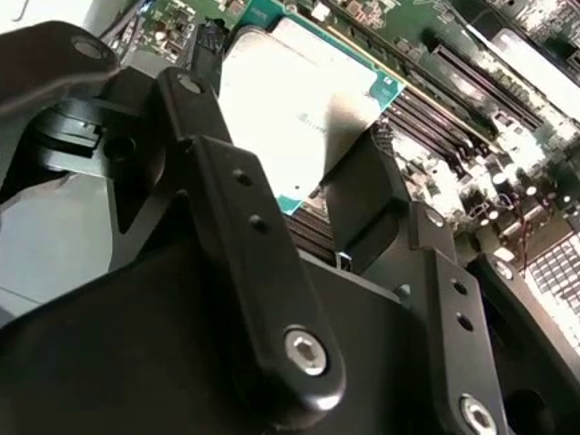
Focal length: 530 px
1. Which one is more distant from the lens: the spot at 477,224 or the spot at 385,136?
the spot at 477,224
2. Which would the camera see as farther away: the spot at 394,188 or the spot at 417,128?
the spot at 417,128
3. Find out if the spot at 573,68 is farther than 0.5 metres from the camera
no
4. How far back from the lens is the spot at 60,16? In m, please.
~0.204 metres
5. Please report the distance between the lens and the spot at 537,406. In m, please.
~0.113 metres
